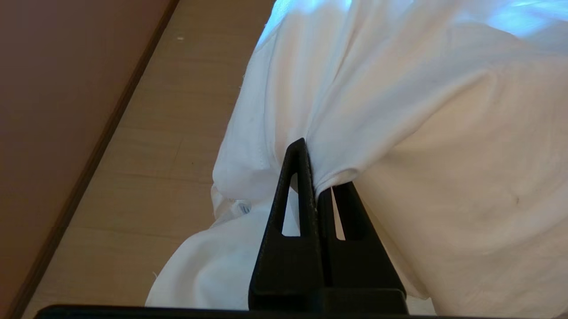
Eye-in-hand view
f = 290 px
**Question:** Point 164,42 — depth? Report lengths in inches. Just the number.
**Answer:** 48.8

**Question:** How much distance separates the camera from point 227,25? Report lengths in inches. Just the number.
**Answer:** 51.2

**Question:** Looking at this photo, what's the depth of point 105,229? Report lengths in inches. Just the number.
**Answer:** 34.7

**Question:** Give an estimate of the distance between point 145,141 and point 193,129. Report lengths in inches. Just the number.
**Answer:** 6.7

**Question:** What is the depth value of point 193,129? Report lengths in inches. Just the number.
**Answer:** 41.5

